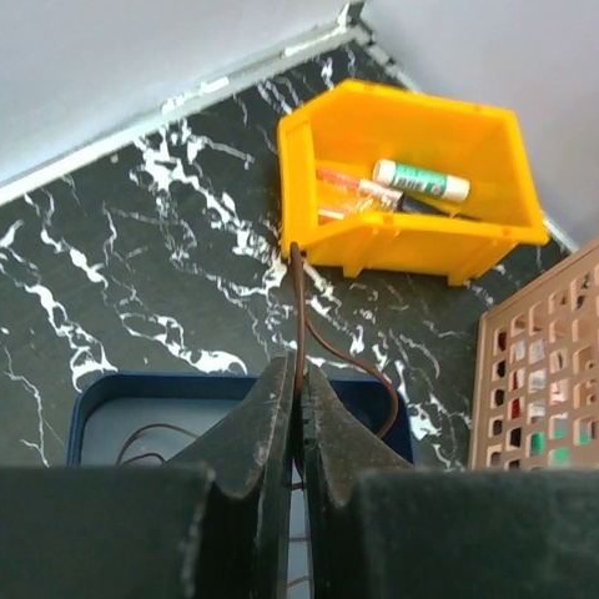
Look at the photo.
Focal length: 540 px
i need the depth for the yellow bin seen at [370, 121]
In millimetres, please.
415 mm
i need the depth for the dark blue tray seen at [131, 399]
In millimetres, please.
329 mm
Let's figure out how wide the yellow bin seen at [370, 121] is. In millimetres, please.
187 mm
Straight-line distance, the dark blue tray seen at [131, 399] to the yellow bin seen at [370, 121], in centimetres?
26.7 cm
